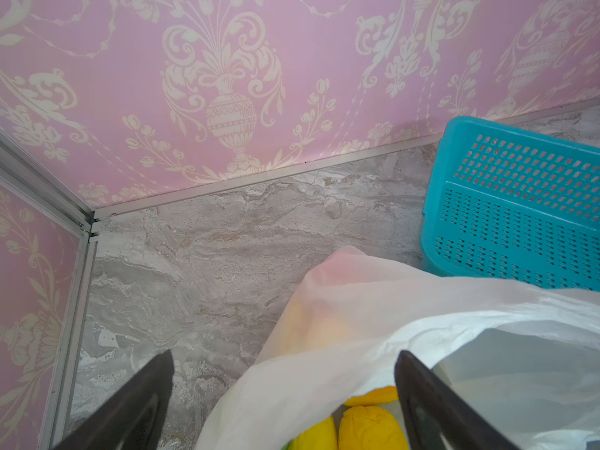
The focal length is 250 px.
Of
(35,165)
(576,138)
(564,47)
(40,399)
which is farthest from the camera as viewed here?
(576,138)

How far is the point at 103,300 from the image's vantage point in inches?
14.45

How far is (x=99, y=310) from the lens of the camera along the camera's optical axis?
36.0 centimetres

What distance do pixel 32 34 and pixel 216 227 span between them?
30.2cm

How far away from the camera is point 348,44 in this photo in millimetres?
359

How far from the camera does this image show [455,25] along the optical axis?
38.2 cm

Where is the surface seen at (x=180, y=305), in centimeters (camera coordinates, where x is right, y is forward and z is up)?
(-17.9, 36.7, -11.1)

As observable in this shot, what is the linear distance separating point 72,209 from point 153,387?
0.506 meters

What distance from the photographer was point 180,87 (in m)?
0.340

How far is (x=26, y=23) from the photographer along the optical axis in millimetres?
245

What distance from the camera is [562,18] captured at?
0.423 meters

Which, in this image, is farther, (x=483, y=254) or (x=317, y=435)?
(x=483, y=254)

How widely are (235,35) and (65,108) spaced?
248 mm

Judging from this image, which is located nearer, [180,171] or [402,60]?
[402,60]

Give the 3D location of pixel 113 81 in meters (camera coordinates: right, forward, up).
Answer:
(-0.244, 0.310, 0.174)

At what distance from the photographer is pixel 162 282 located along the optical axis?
383mm

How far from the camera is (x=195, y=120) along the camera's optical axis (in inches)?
15.17

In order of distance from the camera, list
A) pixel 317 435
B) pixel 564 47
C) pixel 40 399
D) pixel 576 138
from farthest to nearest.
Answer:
pixel 576 138 > pixel 564 47 > pixel 40 399 > pixel 317 435

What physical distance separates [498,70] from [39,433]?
896mm

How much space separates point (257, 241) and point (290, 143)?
18.4cm

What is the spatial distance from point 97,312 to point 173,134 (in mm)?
278

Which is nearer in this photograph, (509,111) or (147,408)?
(147,408)

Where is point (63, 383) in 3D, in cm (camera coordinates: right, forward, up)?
(-32.9, 33.2, -20.6)
